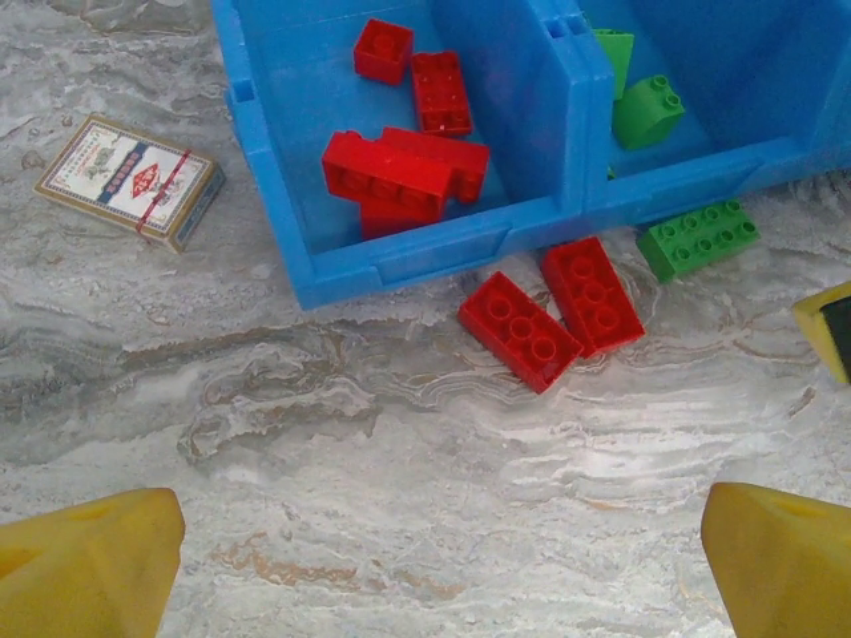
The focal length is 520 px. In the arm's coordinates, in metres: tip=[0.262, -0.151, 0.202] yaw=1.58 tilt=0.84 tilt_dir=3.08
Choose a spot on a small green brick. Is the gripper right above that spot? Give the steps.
Small green brick: at (698, 238)
Where the gripper would land: (413, 528)
Gap right in the image: about 0.168 m
Gap up in the image: about 0.160 m
Image right, in the arm's axes = (cos(yaw), sin(yaw)) = (cos(1.58), sin(1.58)) = (-0.009, 1.000)
Image up, in the arm's axes = (-sin(yaw), cos(yaw)) = (-1.000, -0.009)
Move = gap right * image right + gap up * image up = 0.168 * (-0.009, 1.000) + 0.160 * (-1.000, -0.009) = (-0.162, 0.167) m
Target = tip + move = (0.262, -0.151) + (-0.162, 0.167) = (0.100, 0.016) m
Length of the move = sqrt((-0.162)^2 + 0.167^2) = 0.233 m
Lined up (within 0.02 m)? 0.233 >= 0.02, so no
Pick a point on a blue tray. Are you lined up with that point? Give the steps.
Blue tray: at (758, 69)
Where the gripper would land: (413, 528)
Gap right in the image: about 0.199 m
Gap up in the image: about 0.250 m
Image right, in the arm's axes = (cos(yaw), sin(yaw)) = (cos(1.58), sin(1.58)) = (-0.009, 1.000)
Image up, in the arm's axes = (-sin(yaw), cos(yaw)) = (-1.000, -0.009)
Move = gap right * image right + gap up * image up = 0.199 * (-0.009, 1.000) + 0.250 * (-1.000, -0.009) = (-0.252, 0.197) m
Target = tip + move = (0.262, -0.151) + (-0.252, 0.197) = (0.010, 0.046) m
Length of the move = sqrt((-0.252)^2 + 0.197^2) = 0.320 m
Lined up (within 0.02 m)? 0.320 >= 0.02, so no
